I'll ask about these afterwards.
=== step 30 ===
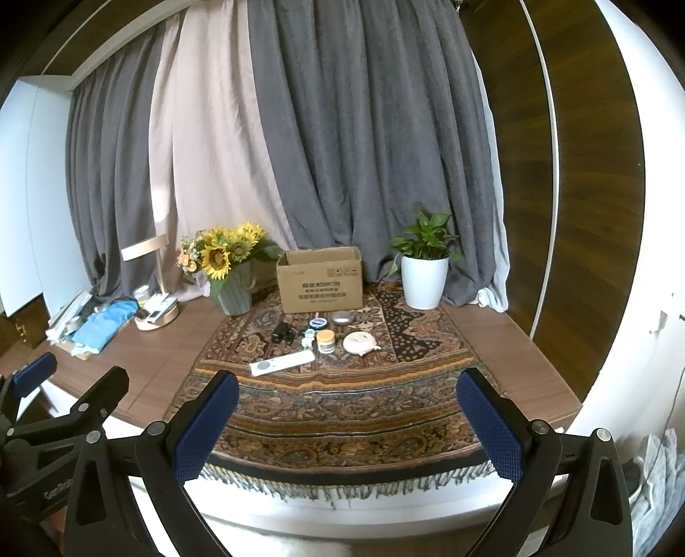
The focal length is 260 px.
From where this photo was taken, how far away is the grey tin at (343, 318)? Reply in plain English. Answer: Its depth is about 0.680 m.
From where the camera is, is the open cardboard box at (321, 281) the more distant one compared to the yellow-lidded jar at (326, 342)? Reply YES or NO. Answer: YES.
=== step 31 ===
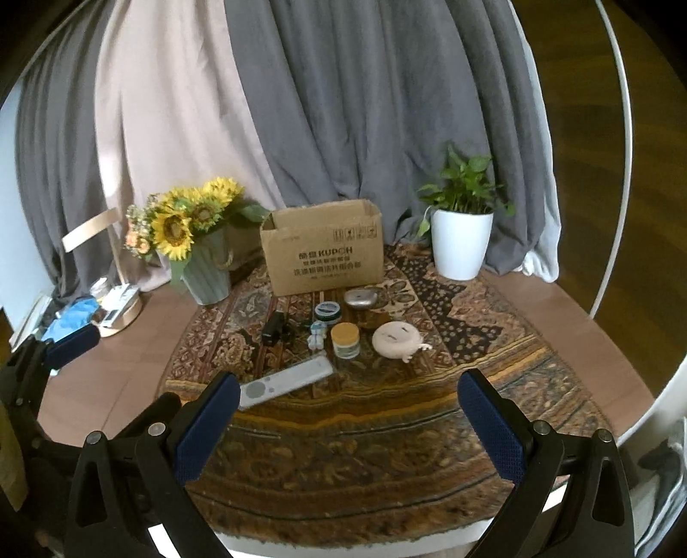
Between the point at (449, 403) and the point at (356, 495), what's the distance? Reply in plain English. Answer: The distance is about 0.160 m.
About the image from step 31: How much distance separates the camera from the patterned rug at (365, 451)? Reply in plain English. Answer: Roughly 0.256 m.
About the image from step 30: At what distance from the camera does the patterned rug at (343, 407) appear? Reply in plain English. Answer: It's roughly 0.427 m from the lens.
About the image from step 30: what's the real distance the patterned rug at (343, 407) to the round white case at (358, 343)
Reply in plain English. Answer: Approximately 0.156 m.
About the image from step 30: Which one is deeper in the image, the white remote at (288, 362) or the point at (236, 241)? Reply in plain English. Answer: That's the point at (236, 241).
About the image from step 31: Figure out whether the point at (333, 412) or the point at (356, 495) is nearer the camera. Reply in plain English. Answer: The point at (356, 495) is nearer the lens.
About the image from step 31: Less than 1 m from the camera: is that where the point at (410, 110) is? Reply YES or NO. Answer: YES.
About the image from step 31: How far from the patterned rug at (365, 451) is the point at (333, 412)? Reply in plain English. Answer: My estimate is 0.067 m.
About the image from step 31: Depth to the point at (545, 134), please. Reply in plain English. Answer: Roughly 0.381 m from the viewpoint.
